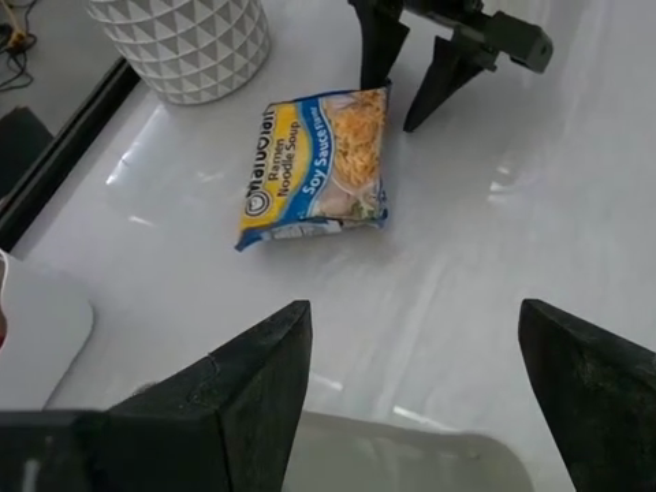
(1) Imagine wiping the image blank with a sideways stroke beginning at the left border. Does the white tray near (44, 306) vanish ahead of the centre point?
Solution: yes
(2) Panning which way, left or right, would be a mistake if you want the patterned white pot near (193, 43) centred in the shot?
Solution: right
(3) Would turning the camera left swing it away from or toward the patterned white pot near (193, 43)?
Solution: toward
(4) In the camera's view, which direction should the gripper travel to reach the blue-and-yellow noodle packet near (315, 189), right or left?
Solution: left
